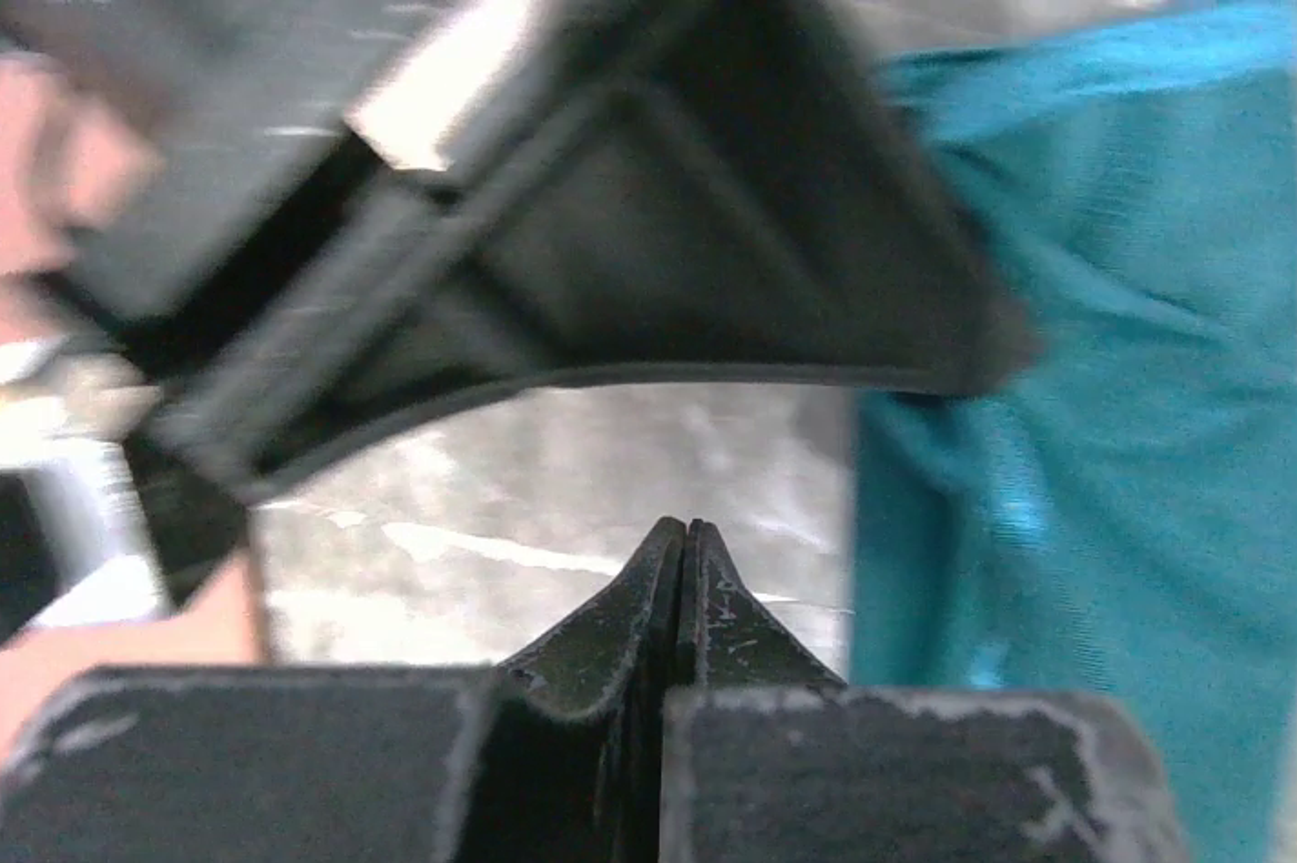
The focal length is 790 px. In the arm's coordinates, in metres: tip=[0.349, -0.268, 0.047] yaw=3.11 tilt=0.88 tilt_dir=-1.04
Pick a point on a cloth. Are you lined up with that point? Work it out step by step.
Cloth: at (1084, 547)
Where the gripper would land if lowered straight down: (773, 499)
Error right in the image ≈ 0.064 m
Error up in the image ≈ 0.000 m
Image right, in the arm's axes = (cos(yaw), sin(yaw)) = (cos(3.11), sin(3.11)) = (-1.000, 0.032)
Image up, in the arm's axes = (-sin(yaw), cos(yaw)) = (-0.032, -1.000)
Move = error right × image right + error up × image up = 0.064 × (-1.000, 0.032) + 0.000 × (-0.032, -1.000) = (-0.064, 0.002) m
Target = tip + move = (0.349, -0.268) + (-0.064, 0.002) = (0.285, -0.266) m
Length of the move = √((-0.064)² + 0.002²) = 0.064 m
Lined up (within 0.02 m)? 0.064 ≥ 0.02, so no
